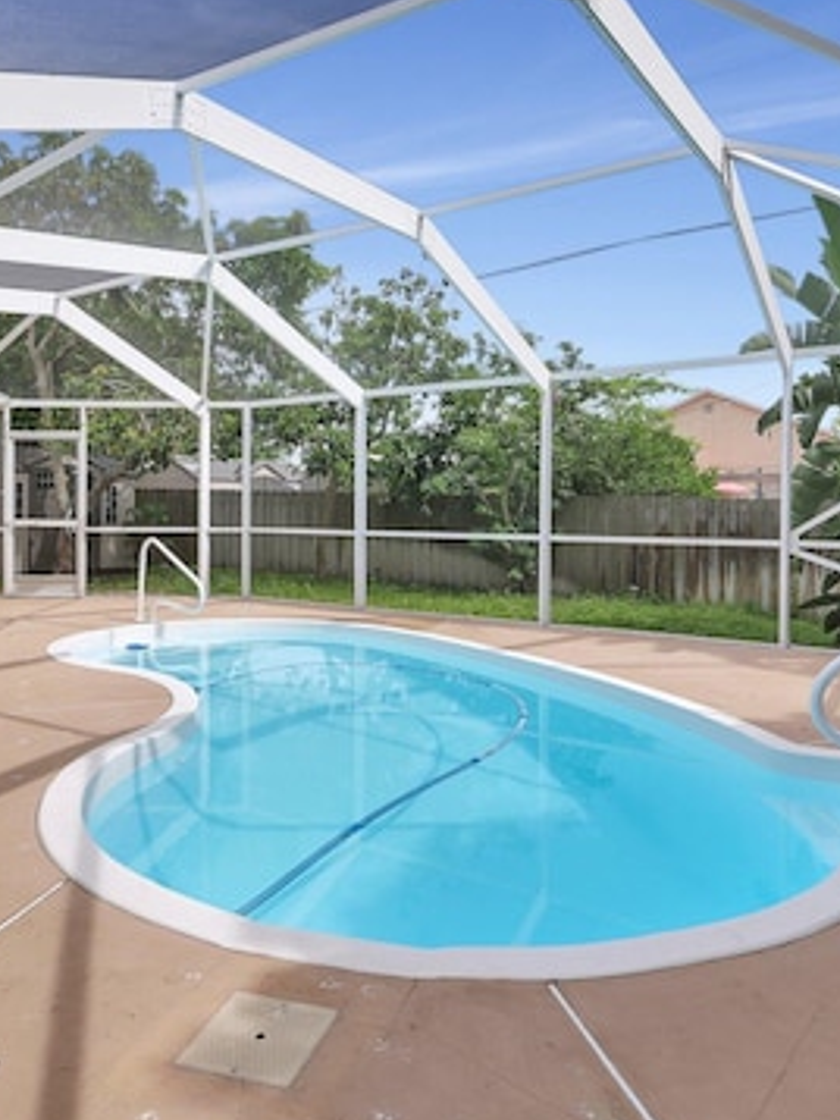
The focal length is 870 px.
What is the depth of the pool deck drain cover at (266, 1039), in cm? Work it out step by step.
Opposite edges: (176, 1062), (337, 1012)
Actual size ≈ 40.8 cm
Size in the image = √((337 − 176)² + (1062 − 1012)²) = 169 px
Distance from the camera = focal length × actual size / size in the image = 870 × 40.8 / 169 = 210.0 cm
